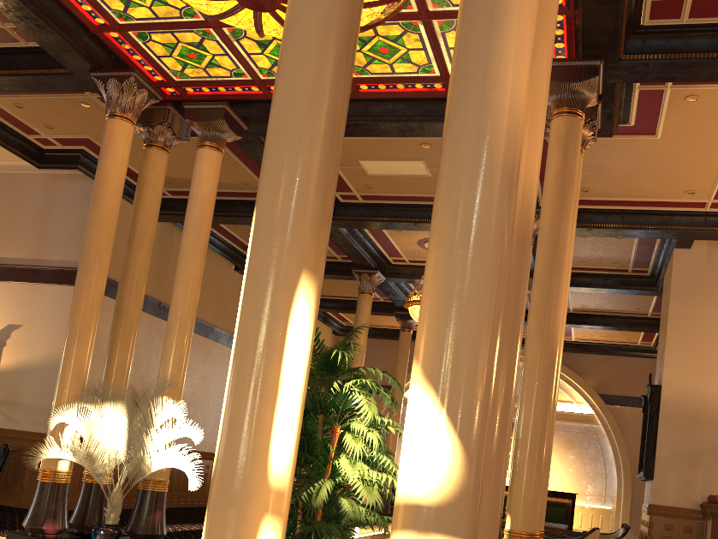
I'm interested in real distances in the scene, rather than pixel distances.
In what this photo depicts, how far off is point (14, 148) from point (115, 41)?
4.48 m

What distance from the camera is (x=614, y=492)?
22296mm

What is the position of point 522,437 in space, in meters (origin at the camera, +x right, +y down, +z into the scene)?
(1.69, 1.69, 7.33)

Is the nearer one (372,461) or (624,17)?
(372,461)

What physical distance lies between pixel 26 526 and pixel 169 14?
6090 millimetres

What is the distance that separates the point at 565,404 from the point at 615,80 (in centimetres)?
1688

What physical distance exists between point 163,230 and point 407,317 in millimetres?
7583

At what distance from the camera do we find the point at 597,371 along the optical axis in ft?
77.6

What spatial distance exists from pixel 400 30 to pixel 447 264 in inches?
247

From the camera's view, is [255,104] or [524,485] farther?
[255,104]

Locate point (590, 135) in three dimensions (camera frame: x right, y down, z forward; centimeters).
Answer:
(274, -157, 902)

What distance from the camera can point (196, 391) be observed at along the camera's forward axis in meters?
17.5

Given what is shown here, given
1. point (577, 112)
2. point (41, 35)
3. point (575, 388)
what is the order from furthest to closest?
point (575, 388), point (41, 35), point (577, 112)

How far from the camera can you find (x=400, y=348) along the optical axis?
2091 centimetres

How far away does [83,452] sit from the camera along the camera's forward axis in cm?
888

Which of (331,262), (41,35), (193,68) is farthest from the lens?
(331,262)

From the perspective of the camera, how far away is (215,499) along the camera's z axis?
3.05 m

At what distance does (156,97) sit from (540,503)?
715 centimetres

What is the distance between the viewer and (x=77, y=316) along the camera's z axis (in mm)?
9301

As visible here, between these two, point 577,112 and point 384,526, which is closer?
point 384,526

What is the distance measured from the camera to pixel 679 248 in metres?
13.2

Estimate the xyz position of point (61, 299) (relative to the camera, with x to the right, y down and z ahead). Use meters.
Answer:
(-5.36, 0.58, 13.89)

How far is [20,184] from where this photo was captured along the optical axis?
586 inches
